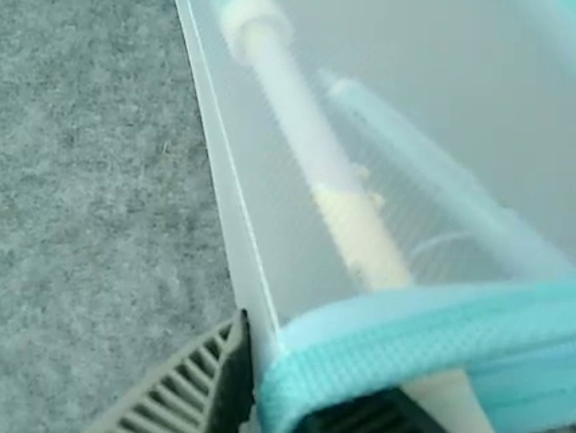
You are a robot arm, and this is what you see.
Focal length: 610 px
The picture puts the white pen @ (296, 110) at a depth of 18.1 centimeters.
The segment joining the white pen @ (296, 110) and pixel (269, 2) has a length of 5.0 centimeters.
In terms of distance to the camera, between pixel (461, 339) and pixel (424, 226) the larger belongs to pixel (424, 226).
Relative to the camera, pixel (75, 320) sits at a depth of 16.8 centimeters.
